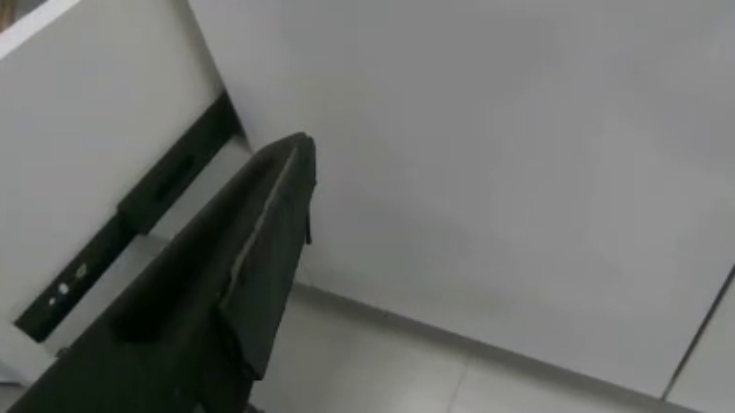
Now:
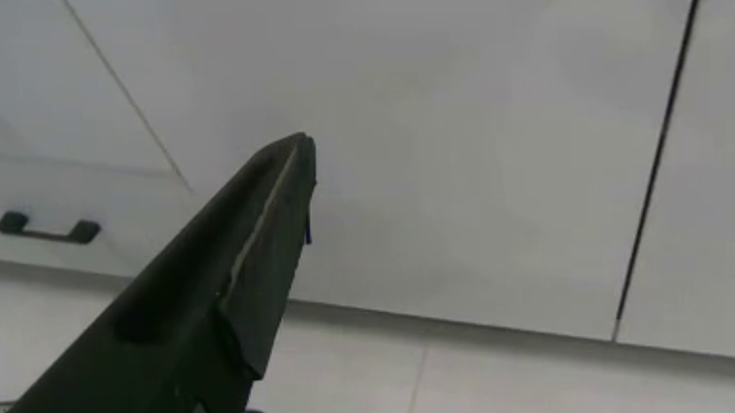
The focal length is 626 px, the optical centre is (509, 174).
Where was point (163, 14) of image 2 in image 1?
[272, 7]
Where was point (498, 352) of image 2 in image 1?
[539, 384]
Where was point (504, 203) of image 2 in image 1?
[580, 245]
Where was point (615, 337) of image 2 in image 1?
[666, 395]
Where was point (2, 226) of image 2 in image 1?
hidden
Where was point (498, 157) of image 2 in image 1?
[584, 200]
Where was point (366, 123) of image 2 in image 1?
[454, 143]
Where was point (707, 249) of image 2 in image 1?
out of view
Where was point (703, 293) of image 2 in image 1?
out of view
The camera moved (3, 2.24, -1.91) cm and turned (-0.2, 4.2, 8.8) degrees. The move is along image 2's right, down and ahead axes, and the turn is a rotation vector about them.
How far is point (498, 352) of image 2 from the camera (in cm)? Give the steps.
In image 1: (539, 384)
Lens distortion: small
With the camera's turn undone = (539, 384) rotated by (0.2, -4.2, -8.8) degrees = (525, 377)
Parallax in x = 525 − 498 = 27 px
Pixels from centre = 525 − 509 = 16 px
Depth = (focal length × move right − pixels from centre × move ahead) / parallax = (626 × 3 − 16 × (-1.91)) / 27 = (1878 − (-30.56)) / 27 = 1908.56 / 27 = 70.7 cm
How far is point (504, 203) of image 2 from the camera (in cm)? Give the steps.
In image 1: (580, 245)
Lens distortion: small
With the camera's turn undone = (580, 245) rotated by (0.2, -4.2, -8.8) degrees = (544, 234)
Parallax in x = 544 − 504 = 40 px
Pixels from centre = 544 − 509 = 35 px
Depth = (focal length × move right − pixels from centre × move ahead) / parallax = (626 × 3 − 35 × (-1.91)) / 40 = (1878 − (-66.85)) / 40 = 1944.85 / 40 = 48.6 cm
